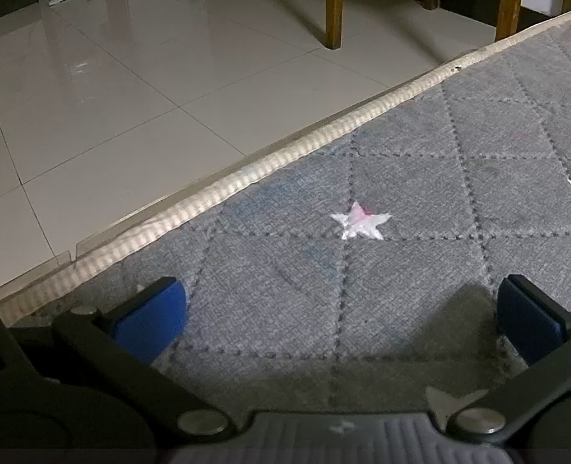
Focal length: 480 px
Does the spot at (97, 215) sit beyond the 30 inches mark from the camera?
Yep.
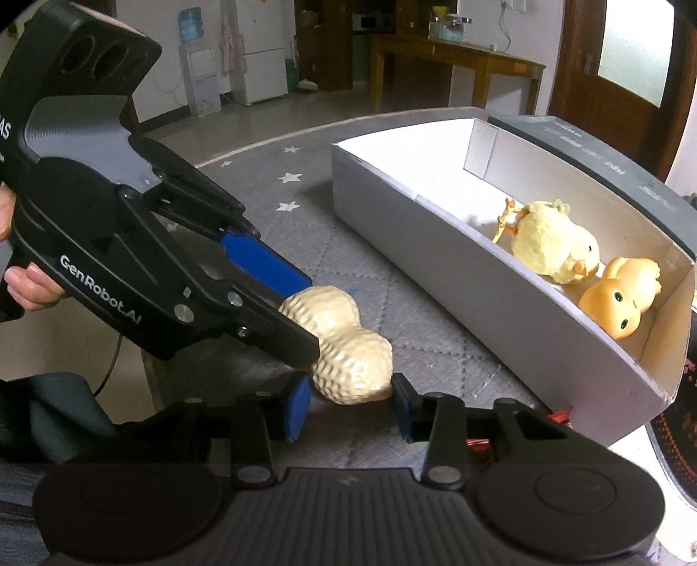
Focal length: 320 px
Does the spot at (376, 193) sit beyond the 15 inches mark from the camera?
Nope.
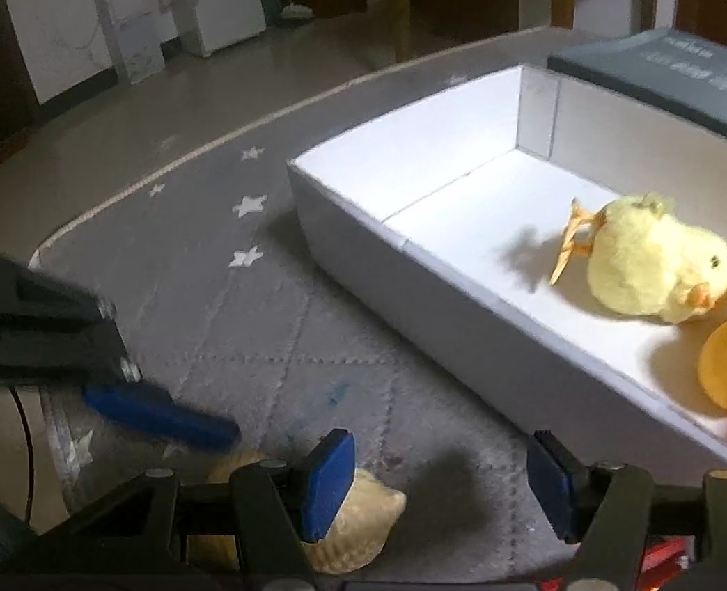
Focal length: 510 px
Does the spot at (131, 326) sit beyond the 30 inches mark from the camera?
Nope.
